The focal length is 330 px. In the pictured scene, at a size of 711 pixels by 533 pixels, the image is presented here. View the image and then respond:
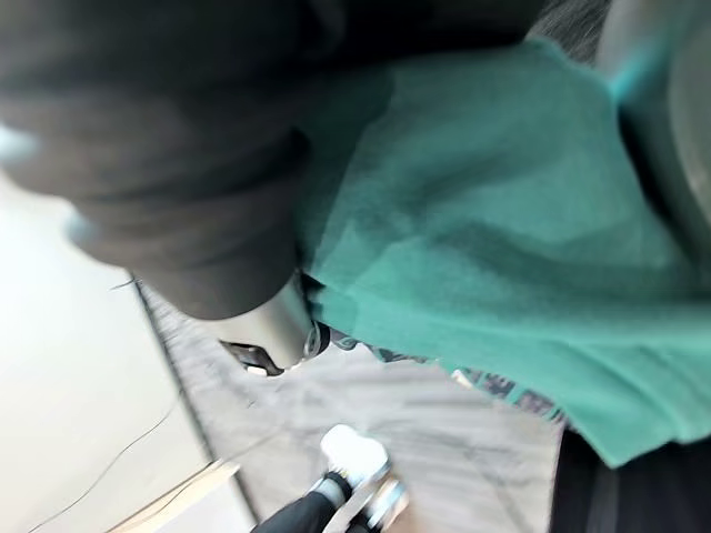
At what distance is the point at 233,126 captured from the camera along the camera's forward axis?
0.060m

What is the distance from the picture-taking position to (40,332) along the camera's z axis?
55.33 inches

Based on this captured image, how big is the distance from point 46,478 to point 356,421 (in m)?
1.314

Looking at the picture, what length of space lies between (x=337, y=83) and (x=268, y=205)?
0.113ft

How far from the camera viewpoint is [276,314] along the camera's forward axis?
0.350 ft

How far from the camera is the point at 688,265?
0.288 feet

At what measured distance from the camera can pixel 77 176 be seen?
0.059m

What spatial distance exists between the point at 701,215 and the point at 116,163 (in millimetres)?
154

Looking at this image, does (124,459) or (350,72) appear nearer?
(350,72)

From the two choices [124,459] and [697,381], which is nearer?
[697,381]

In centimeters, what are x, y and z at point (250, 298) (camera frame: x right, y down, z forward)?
(-2.8, 0.5, 9.8)

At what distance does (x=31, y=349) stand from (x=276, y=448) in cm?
109.7

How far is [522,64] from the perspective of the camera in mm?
96

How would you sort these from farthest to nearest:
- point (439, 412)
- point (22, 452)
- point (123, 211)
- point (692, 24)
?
1. point (22, 452)
2. point (439, 412)
3. point (692, 24)
4. point (123, 211)

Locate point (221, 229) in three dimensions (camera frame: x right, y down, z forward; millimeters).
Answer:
(-28, -11, 75)

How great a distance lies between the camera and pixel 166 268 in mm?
83

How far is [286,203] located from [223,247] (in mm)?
18

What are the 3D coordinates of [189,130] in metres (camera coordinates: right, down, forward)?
(-0.026, -0.025, 0.056)

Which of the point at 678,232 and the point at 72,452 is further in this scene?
the point at 72,452

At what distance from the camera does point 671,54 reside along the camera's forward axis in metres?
0.108

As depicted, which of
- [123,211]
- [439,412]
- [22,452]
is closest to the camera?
[123,211]

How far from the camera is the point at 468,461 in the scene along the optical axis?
0.792 m

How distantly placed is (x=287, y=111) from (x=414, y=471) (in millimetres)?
1007
